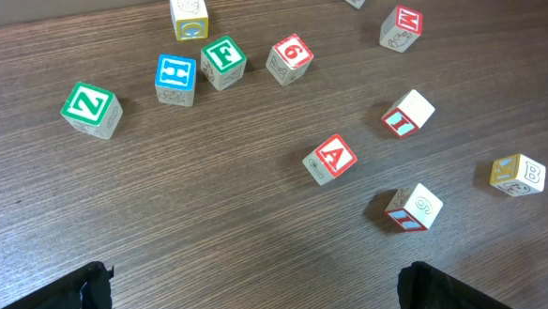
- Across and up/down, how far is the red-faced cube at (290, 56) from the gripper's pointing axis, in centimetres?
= right: 2.6 and up: 4.3
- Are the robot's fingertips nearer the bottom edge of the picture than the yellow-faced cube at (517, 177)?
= yes
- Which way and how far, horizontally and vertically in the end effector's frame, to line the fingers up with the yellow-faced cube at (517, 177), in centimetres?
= right: 24.6 and down: 6.2
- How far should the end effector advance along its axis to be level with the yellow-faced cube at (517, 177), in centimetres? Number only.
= 18.5
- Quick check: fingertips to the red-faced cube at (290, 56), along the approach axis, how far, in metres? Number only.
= 0.218
